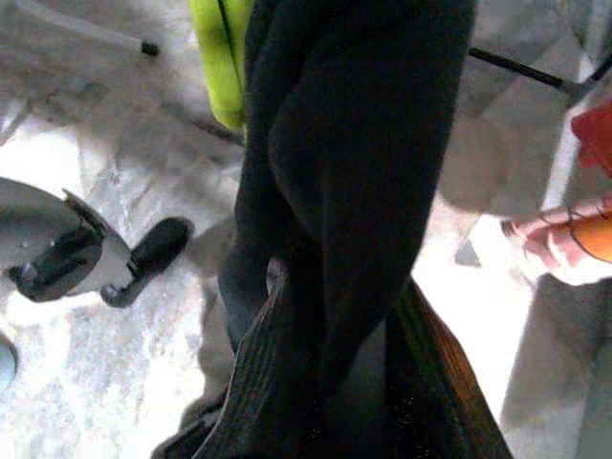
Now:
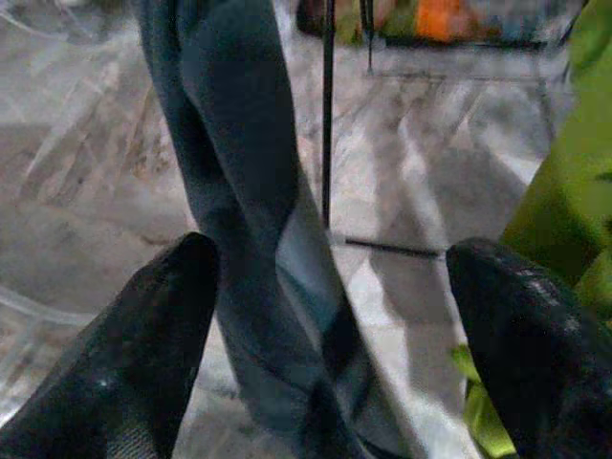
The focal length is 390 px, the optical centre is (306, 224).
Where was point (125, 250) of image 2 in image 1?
out of view
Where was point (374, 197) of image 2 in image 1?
out of view
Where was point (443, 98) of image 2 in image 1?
out of view
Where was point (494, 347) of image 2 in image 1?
on the gripper
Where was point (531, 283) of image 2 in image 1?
on the gripper
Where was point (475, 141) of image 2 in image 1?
out of view
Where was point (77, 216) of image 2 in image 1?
out of view
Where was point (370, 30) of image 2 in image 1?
out of view
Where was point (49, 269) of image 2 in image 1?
out of view
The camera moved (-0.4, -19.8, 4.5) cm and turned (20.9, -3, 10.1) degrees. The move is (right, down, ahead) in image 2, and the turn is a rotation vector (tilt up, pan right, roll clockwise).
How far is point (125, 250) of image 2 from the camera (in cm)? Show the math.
Match in image 1: out of view, so can't triangulate
Depth by eye ≈ 91.5 cm
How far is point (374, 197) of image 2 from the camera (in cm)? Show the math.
Match in image 1: out of view, so can't triangulate
Depth by eye ≈ 89.8 cm
